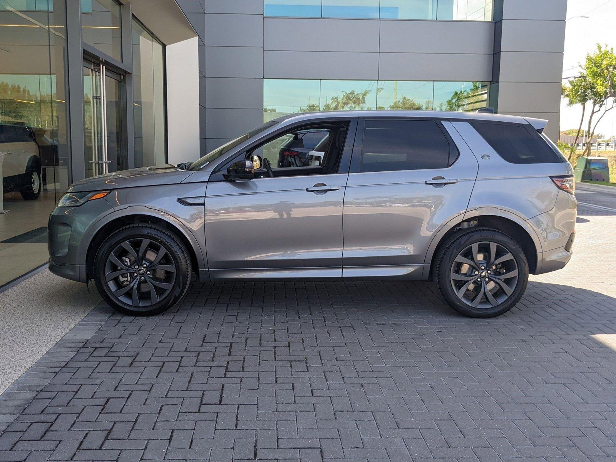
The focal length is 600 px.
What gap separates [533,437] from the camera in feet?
11.1

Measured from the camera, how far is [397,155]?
5.65 meters

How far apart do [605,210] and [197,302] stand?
1298 centimetres

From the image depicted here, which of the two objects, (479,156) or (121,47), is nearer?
(479,156)

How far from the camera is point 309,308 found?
19.6ft

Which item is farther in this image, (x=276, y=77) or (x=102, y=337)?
(x=276, y=77)

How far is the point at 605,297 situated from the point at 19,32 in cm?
722

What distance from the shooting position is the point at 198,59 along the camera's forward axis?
53.9ft

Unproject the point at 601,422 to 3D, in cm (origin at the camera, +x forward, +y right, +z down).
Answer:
(360, 177, 115)

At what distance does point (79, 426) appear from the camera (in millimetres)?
3416

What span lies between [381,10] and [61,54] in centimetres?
1270

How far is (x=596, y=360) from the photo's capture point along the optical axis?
464cm

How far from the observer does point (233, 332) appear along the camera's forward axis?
5148mm

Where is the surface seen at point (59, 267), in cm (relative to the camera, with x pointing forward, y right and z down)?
(555, -232, 34)

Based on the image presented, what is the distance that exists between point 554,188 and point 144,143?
974 cm

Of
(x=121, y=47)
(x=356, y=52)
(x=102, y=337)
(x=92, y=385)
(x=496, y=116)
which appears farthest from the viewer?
(x=356, y=52)

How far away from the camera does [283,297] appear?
6.41m

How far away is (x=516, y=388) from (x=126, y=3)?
10.00 metres

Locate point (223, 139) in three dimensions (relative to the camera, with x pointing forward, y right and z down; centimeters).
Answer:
(1889, -268, -289)

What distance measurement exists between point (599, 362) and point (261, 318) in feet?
9.40

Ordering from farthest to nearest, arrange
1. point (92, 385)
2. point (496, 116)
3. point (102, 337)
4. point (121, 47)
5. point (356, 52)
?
point (356, 52) → point (121, 47) → point (496, 116) → point (102, 337) → point (92, 385)

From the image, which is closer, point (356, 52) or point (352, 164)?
point (352, 164)

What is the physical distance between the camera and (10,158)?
665 centimetres
